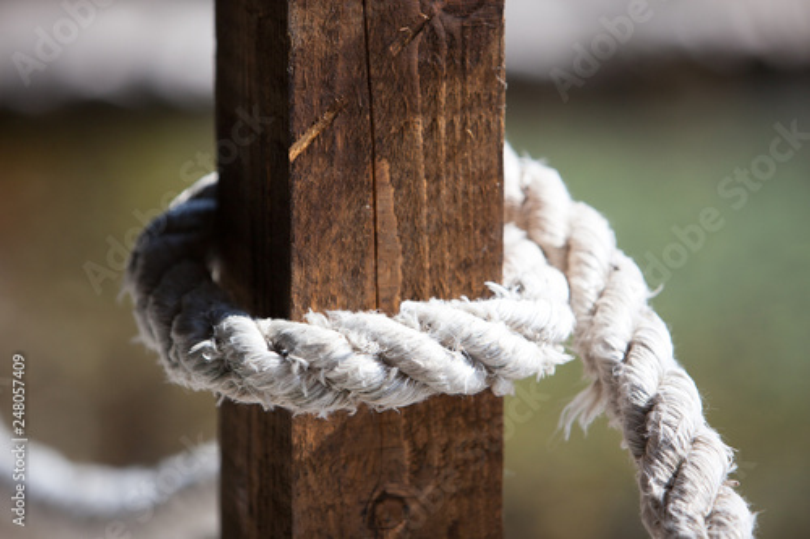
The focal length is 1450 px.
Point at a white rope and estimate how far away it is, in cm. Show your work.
Position in the image: (462, 342)
Edges: (127, 279), (695, 390)
Size in the image = √((695 − 127)² + (390 − 279)²) = 579 px
Physical size ≈ 21.0 cm
Depth = focal length × physical size / size in the image = 1450 × 21.0 / 579 = 52.6 cm
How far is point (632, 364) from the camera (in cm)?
54.1
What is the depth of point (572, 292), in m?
0.58
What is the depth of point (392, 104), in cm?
51.3
